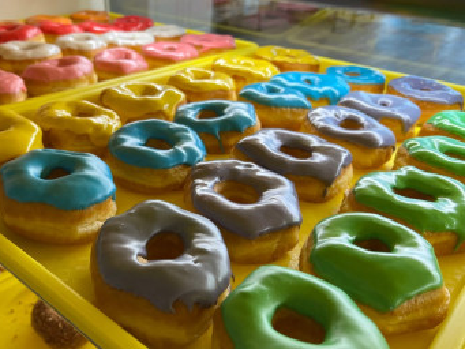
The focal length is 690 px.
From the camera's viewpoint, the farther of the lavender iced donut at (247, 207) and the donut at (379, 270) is the lavender iced donut.
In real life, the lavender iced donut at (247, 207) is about 89 millimeters long.
